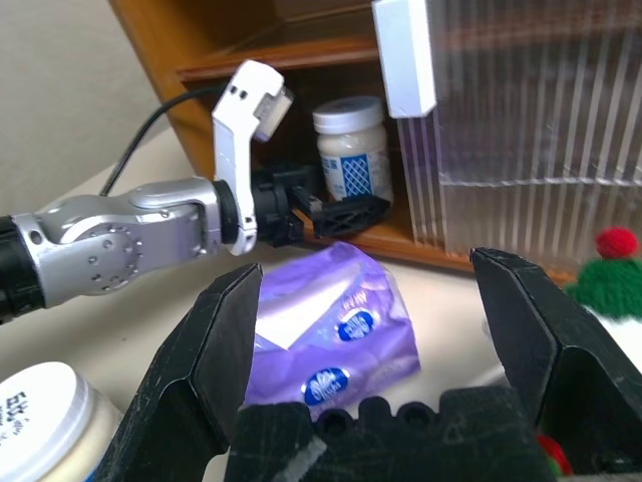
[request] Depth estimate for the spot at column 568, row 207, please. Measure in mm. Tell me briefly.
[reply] The depth of the spot at column 568, row 207 is 225 mm.
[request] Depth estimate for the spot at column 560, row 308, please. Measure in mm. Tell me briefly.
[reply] The depth of the spot at column 560, row 308 is 72 mm.
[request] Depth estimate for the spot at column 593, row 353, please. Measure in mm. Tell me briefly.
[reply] The depth of the spot at column 593, row 353 is 63 mm.
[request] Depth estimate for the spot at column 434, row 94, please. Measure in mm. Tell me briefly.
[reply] The depth of the spot at column 434, row 94 is 214 mm.
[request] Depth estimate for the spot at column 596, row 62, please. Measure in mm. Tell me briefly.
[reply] The depth of the spot at column 596, row 62 is 181 mm.
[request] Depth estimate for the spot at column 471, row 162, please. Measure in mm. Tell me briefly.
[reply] The depth of the spot at column 471, row 162 is 238 mm.
